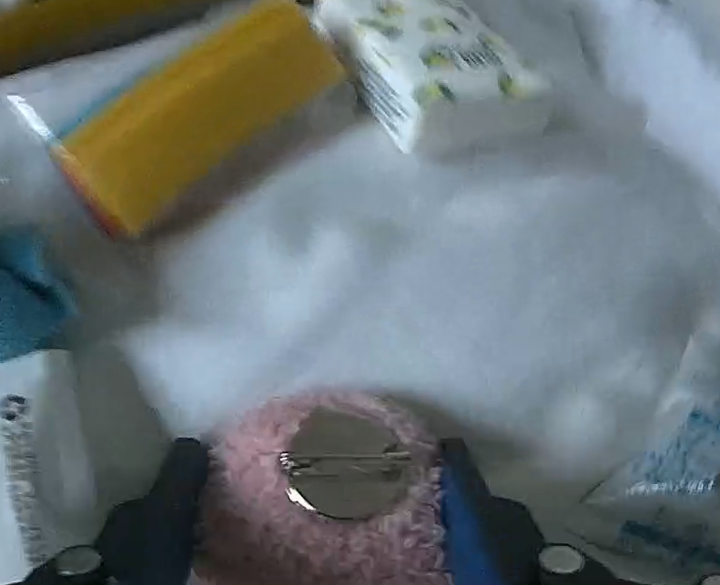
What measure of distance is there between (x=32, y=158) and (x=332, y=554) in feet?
0.411

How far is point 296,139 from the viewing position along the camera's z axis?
6.11 inches

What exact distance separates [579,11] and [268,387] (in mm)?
475

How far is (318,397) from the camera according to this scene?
115mm

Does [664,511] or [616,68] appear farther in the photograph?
[616,68]

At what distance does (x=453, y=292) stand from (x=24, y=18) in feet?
0.507

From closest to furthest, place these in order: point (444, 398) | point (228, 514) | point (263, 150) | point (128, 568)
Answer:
point (128, 568)
point (228, 514)
point (444, 398)
point (263, 150)

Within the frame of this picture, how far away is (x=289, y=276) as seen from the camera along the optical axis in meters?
0.136

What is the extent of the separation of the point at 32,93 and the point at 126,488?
120 millimetres

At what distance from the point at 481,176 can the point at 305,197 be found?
55mm

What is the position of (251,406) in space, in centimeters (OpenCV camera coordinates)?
(-2.3, 2.4, 11.6)

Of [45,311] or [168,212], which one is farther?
[168,212]

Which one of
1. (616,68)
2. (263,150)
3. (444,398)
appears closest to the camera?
(444,398)

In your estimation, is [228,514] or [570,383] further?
[570,383]

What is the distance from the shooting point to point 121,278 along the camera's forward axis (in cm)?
12.9

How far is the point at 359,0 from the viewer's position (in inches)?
6.68

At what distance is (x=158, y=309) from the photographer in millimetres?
127

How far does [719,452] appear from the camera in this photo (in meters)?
0.114

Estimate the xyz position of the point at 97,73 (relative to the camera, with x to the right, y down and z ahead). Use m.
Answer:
(-0.080, -0.068, 0.150)

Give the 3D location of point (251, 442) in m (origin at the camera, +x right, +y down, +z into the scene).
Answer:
(-0.021, 0.030, 0.106)

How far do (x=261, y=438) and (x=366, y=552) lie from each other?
0.100ft

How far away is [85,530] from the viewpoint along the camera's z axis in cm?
9.3

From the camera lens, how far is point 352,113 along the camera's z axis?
165mm
